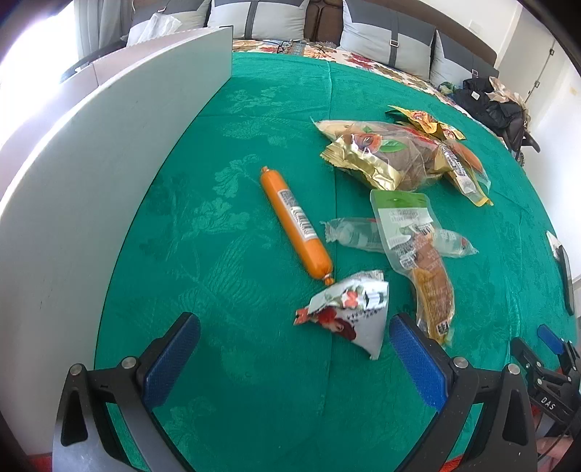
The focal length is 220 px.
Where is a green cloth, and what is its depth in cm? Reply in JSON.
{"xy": [269, 394], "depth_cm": 10.6}
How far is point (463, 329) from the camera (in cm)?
13.6
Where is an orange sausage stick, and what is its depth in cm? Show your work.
Location: (309, 248)
Edge pixels: (285, 231), (308, 219)
Span in the image = sqrt((308 - 285)^2 + (231 - 219)^2) = 26 px
Actual span ≈ 1.7 cm
Depth = focal length * actual span / span in the image = 220 * 1.7 / 26 = 14.4 cm
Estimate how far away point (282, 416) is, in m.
0.100
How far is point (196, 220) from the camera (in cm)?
15.2
